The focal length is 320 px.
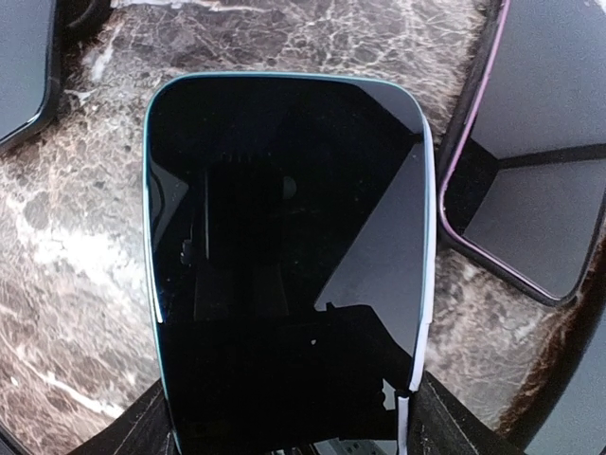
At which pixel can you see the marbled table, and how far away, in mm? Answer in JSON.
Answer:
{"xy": [77, 237], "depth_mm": 104}

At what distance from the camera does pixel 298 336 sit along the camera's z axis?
3.18 inches

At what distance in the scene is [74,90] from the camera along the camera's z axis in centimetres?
10.5

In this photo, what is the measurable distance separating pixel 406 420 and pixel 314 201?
0.07 meters

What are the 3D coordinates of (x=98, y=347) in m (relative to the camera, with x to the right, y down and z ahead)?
(-0.075, 0.046, 0.104)

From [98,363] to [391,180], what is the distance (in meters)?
0.12

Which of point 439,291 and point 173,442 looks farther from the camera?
point 439,291

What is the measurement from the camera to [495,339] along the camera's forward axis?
9.9 centimetres

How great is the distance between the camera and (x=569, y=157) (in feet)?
0.28

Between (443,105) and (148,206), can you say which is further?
(443,105)

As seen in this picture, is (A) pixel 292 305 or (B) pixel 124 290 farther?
(B) pixel 124 290

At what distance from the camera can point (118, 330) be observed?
104 mm

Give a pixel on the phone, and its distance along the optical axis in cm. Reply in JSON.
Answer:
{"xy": [285, 256], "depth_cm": 8.2}

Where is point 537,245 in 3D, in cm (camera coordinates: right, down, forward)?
(8.0, 0.6, 8.6)

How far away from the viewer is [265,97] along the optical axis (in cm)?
8.3

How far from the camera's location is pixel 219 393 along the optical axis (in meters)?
0.08

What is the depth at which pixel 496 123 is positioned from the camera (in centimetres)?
8.6

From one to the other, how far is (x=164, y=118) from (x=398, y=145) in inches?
2.52
